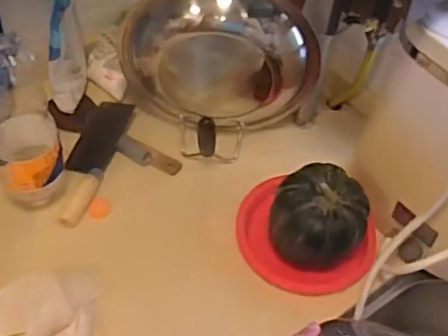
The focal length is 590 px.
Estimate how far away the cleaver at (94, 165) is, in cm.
93.0
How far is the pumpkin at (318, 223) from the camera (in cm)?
79.5
